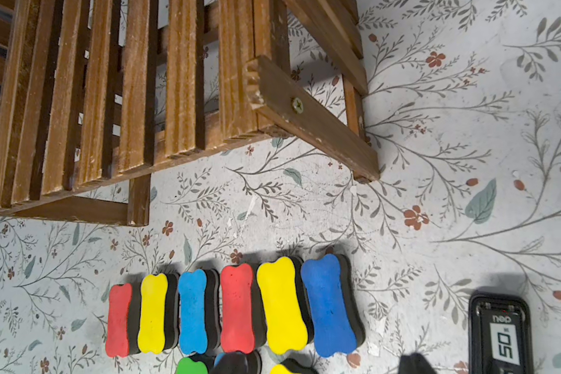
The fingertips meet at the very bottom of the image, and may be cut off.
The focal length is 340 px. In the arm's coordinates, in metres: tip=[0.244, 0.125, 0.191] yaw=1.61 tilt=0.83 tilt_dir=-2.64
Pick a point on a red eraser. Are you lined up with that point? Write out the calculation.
Red eraser: at (244, 322)
Spot straight below the gripper: (435, 309)
Offset right in the picture ≈ -0.162 m
Offset up in the picture ≈ -0.015 m
Picture right, in the arm's axes = (cos(yaw), sin(yaw)) = (cos(1.61), sin(1.61)) = (-0.039, 0.999)
Picture up, in the arm's axes = (-sin(yaw), cos(yaw)) = (-0.999, -0.039)
Move = offset right × picture right + offset up × picture up = -0.162 × (-0.039, 0.999) + (-0.015) × (-0.999, -0.039) = (0.021, -0.161) m
Goal = tip + move = (0.244, 0.125) + (0.021, -0.161) = (0.265, -0.036) m
Distance to move = √(0.021² + (-0.161)²) = 0.162 m
Lined up (within 0.02 m)? 0.162 ≥ 0.02, so no
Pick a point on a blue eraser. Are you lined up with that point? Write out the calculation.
Blue eraser: at (338, 328)
Spot straight below the gripper: (435, 309)
Offset right in the picture ≈ -0.071 m
Offset up in the picture ≈ -0.014 m
Picture right, in the arm's axes = (cos(yaw), sin(yaw)) = (cos(1.61), sin(1.61)) = (-0.039, 0.999)
Picture up, in the arm's axes = (-sin(yaw), cos(yaw)) = (-0.999, -0.039)
Move = offset right × picture right + offset up × picture up = -0.071 × (-0.039, 0.999) + (-0.014) × (-0.999, -0.039) = (0.017, -0.070) m
Goal = tip + move = (0.244, 0.125) + (0.017, -0.070) = (0.261, 0.055) m
Distance to move = √(0.017² + (-0.070)²) = 0.072 m
Lined up (within 0.02 m)? 0.072 ≥ 0.02, so no
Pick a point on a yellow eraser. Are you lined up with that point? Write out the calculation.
Yellow eraser: at (288, 335)
Spot straight below the gripper: (435, 309)
Offset right in the picture ≈ -0.117 m
Offset up in the picture ≈ -0.022 m
Picture right, in the arm's axes = (cos(yaw), sin(yaw)) = (cos(1.61), sin(1.61)) = (-0.039, 0.999)
Picture up, in the arm's axes = (-sin(yaw), cos(yaw)) = (-0.999, -0.039)
Move = offset right × picture right + offset up × picture up = -0.117 × (-0.039, 0.999) + (-0.022) × (-0.999, -0.039) = (0.027, -0.116) m
Goal = tip + move = (0.244, 0.125) + (0.027, -0.116) = (0.271, 0.009) m
Distance to move = √(0.027² + (-0.116)²) = 0.119 m
Lined up (within 0.02 m)? 0.119 ≥ 0.02, so no
